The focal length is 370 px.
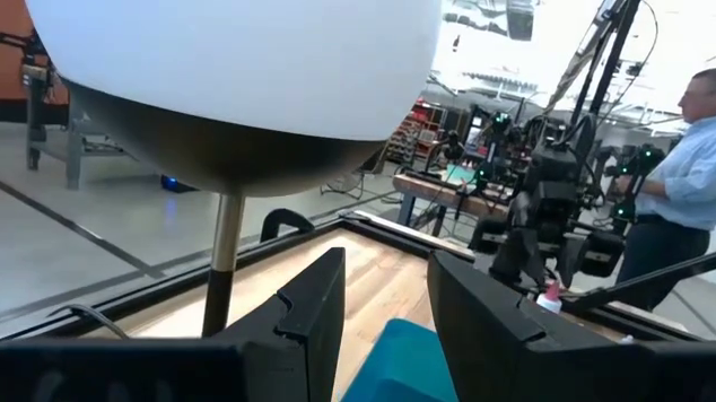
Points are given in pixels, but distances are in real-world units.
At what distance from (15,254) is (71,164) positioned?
1348mm

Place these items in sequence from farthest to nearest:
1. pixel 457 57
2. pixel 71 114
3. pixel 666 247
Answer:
pixel 457 57 > pixel 71 114 > pixel 666 247

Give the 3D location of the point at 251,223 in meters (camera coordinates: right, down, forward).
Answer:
(-0.952, 0.197, 3.267)

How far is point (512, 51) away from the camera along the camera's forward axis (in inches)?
180.51

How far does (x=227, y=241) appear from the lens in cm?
24.0

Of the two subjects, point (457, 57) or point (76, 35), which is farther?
point (457, 57)

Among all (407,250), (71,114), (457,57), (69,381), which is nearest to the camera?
(69,381)

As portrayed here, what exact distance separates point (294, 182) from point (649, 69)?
5342 mm

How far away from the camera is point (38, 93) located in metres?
3.29

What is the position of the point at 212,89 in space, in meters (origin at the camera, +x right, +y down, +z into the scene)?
(-0.061, -0.046, 0.153)

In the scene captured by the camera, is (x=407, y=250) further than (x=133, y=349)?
Yes

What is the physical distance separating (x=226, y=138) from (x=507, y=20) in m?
5.27

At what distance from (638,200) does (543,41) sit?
346.4cm

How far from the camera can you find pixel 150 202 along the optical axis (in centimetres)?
317.2

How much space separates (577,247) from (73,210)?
3237mm

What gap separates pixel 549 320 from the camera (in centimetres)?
6.6

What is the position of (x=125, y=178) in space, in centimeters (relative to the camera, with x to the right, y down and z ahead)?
(-227.8, -21.6, 357.9)

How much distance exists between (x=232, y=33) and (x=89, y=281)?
7.483 feet

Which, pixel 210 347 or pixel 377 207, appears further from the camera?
pixel 377 207

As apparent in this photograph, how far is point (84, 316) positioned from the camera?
1.135 ft

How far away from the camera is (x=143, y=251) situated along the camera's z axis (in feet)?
7.74

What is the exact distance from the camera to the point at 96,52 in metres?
0.15

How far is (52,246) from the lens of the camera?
7.039 ft
